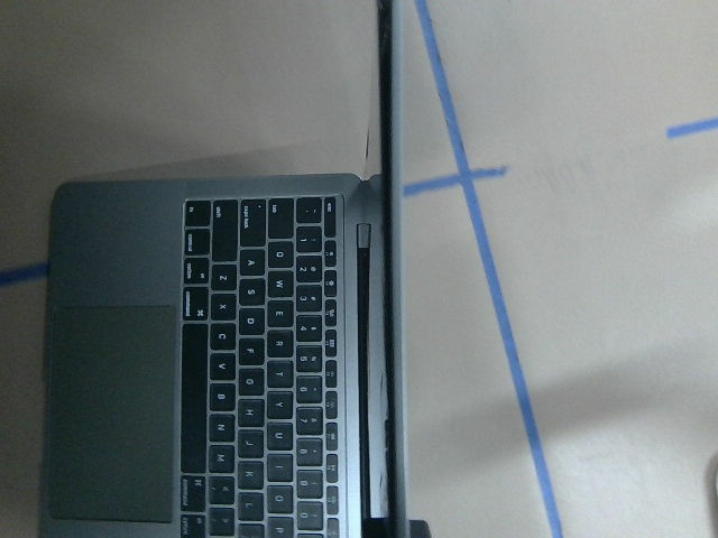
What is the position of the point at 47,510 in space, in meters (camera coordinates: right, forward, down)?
(-0.198, 0.330, 0.152)

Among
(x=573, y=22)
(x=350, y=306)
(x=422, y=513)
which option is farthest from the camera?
(x=573, y=22)

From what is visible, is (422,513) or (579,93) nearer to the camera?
(422,513)

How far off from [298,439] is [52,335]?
178 mm

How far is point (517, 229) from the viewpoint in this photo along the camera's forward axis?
436mm

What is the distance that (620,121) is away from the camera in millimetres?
468

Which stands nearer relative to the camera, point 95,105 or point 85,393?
point 85,393

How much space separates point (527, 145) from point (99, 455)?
399 millimetres

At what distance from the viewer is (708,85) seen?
49.3 centimetres

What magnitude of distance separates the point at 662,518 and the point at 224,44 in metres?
0.53

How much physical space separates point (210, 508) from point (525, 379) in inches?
10.15

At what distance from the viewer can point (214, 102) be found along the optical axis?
38.8 centimetres

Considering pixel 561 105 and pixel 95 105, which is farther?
pixel 561 105

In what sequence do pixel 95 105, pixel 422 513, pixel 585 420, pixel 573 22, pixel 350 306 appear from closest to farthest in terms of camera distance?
pixel 350 306
pixel 95 105
pixel 422 513
pixel 585 420
pixel 573 22

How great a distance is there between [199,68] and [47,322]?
209 mm

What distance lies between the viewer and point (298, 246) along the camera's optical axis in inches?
13.29

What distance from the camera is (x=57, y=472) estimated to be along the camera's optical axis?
1.091 ft

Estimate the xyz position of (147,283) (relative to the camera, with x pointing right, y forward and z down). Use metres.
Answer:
(-0.140, 0.345, 0.007)

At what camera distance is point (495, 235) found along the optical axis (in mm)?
431

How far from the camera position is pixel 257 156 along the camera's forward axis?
0.39 metres

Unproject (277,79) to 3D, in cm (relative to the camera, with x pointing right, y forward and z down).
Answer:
(-6.3, 40.0, -14.8)

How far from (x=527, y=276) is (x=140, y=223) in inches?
11.87

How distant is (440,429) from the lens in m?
0.41
